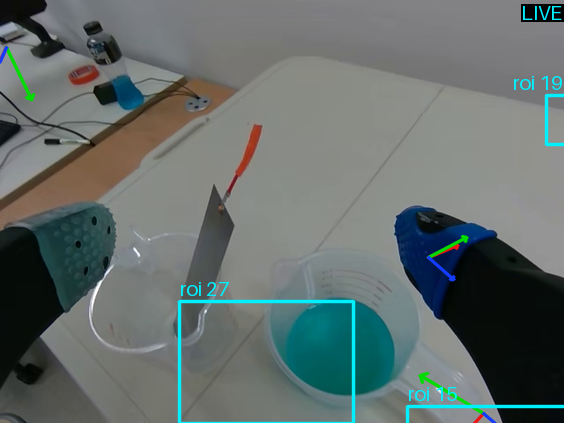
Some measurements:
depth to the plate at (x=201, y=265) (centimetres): 24.5
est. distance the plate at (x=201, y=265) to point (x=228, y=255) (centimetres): 11.0
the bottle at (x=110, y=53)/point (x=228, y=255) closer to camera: point (x=228, y=255)
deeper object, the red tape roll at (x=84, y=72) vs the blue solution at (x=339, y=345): red tape roll
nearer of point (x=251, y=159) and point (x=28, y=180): point (x=251, y=159)
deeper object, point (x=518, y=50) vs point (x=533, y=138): point (x=518, y=50)
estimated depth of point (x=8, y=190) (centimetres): 79.3
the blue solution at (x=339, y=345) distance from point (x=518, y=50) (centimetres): 52.3
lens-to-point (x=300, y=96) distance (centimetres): 52.0
